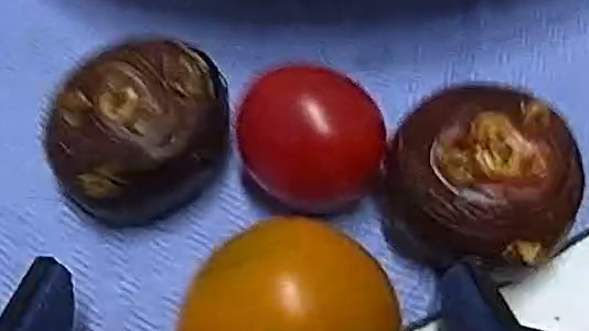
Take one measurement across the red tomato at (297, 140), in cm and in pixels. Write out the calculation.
Actual size ≈ 3.0 cm
Edges: (235, 140), (387, 140)
Size in the image = 387 − 235 = 152 px
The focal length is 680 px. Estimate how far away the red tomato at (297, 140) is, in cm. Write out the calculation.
Distance = focal length × actual size ÷ size in the image = 680 × 3.0 ÷ 152 = 13.4 cm
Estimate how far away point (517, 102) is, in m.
0.128
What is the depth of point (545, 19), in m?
0.164
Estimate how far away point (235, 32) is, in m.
0.173
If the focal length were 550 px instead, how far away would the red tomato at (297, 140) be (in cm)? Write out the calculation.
Distance = focal length × actual size ÷ size in the image = 550 × 3.0 ÷ 152 = 10.9 cm
